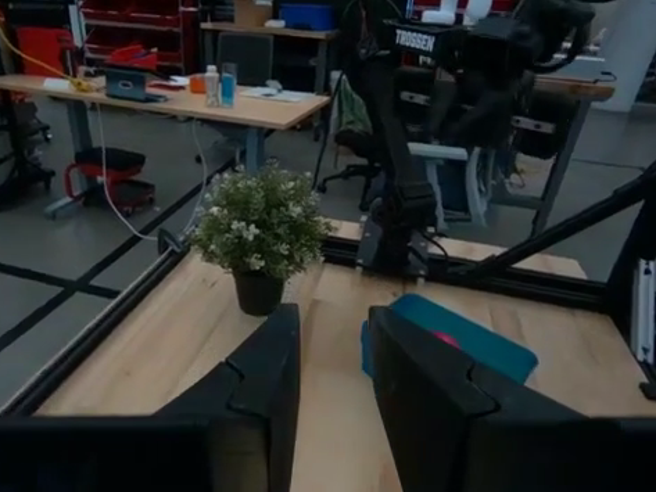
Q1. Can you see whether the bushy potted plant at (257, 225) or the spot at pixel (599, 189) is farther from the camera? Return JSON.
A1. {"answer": "spot at pixel (599, 189)"}

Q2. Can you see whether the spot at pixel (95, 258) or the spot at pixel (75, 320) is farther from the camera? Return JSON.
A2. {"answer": "spot at pixel (95, 258)"}

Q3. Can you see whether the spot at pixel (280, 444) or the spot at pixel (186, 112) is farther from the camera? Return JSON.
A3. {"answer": "spot at pixel (186, 112)"}

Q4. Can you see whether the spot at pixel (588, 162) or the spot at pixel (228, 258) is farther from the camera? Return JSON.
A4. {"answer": "spot at pixel (588, 162)"}

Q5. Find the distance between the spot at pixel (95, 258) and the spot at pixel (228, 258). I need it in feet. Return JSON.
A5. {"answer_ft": 7.3}

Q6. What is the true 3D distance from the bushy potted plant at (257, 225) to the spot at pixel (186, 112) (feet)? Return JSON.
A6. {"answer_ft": 6.1}

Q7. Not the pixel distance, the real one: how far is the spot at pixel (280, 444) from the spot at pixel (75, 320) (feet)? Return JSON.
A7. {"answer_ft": 7.3}

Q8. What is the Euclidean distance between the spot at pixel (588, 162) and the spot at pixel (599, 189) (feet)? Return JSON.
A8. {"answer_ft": 2.6}

